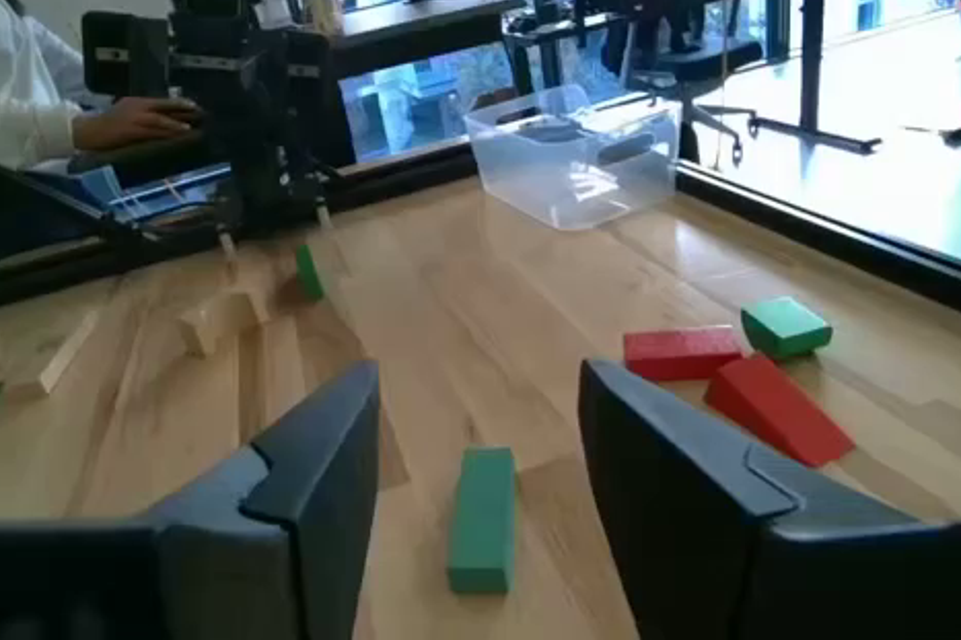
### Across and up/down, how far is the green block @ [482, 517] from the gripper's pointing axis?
15 mm to the right, then 150 mm down

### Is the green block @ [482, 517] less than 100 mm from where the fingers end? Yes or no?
No

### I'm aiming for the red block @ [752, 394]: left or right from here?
Right

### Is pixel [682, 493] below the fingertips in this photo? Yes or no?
Yes

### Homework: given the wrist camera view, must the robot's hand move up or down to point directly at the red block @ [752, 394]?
Down

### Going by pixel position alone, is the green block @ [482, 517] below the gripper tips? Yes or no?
Yes

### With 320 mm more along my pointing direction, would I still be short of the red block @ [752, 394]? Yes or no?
No

